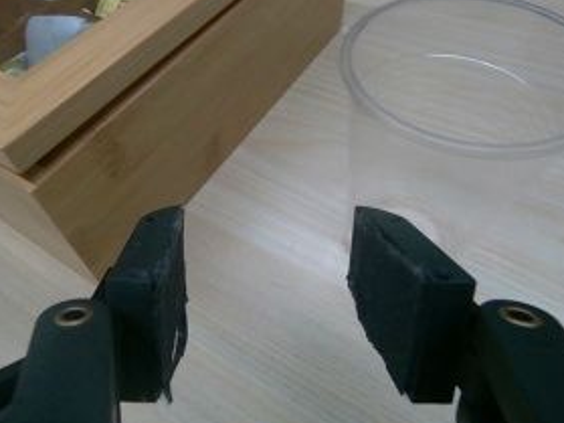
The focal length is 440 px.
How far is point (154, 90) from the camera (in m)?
0.165
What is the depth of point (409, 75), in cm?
14.9
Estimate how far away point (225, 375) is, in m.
0.170
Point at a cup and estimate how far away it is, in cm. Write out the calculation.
Pixel: (482, 81)
Opposite edges: (377, 9), (528, 181)
Size in pixels = √((528 − 377)² + (181 − 9)²) = 229 px
Physical size ≈ 6.9 cm
Distance = focal length × physical size / size in pixels = 440 × 6.9 / 229 = 13.3 cm
